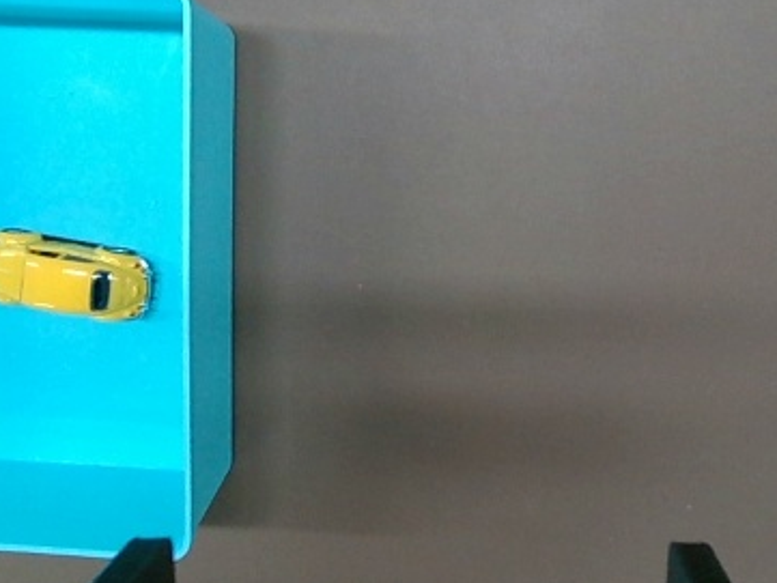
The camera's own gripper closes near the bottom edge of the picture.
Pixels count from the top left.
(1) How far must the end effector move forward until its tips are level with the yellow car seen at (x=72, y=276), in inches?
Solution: 13.8 inches
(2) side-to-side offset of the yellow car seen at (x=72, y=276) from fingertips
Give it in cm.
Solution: 24.1 centimetres to the left
